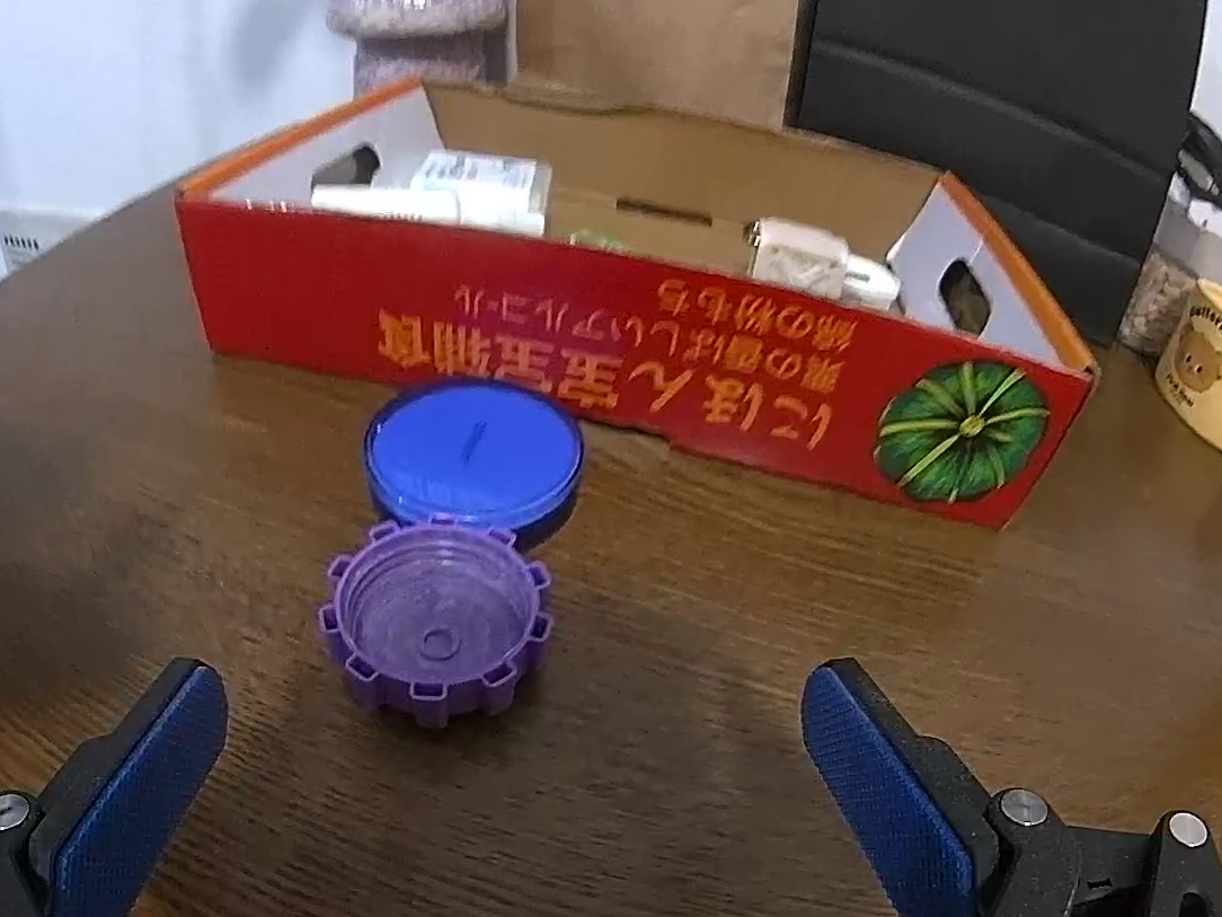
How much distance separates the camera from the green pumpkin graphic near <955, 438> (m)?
0.188 meters
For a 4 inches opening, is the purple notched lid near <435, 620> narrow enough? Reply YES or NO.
YES
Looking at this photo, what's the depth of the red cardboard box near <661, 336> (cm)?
20.1 centimeters
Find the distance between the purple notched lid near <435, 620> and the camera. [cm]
16.0 centimeters
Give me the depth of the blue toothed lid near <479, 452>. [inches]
8.0 inches
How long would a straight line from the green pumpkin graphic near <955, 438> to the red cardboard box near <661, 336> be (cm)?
10.2 centimeters
